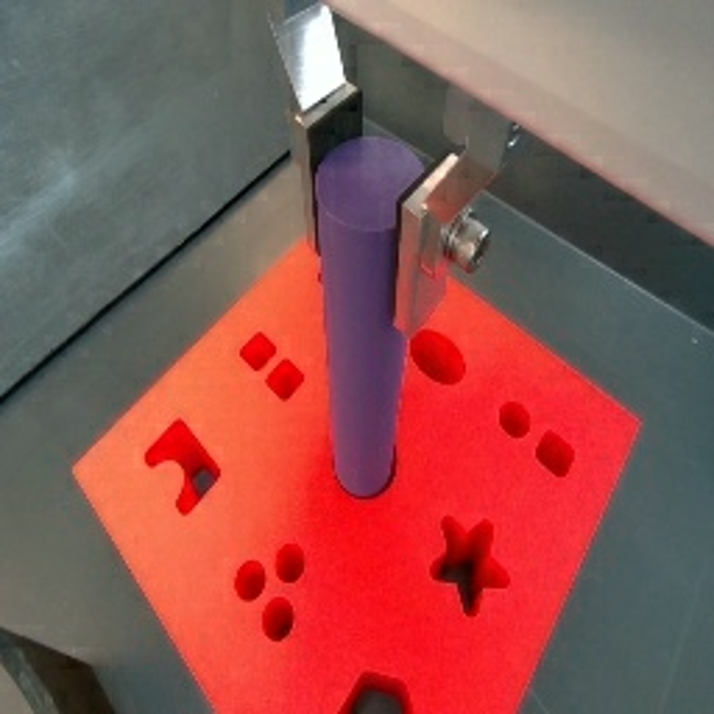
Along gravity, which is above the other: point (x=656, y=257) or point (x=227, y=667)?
point (x=227, y=667)
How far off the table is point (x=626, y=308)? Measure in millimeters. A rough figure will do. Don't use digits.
zero millimetres
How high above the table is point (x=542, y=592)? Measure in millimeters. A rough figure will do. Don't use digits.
forty-eight millimetres
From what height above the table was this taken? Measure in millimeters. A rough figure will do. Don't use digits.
two hundred sixty-five millimetres
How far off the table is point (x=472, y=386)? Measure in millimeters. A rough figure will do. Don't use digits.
forty-nine millimetres
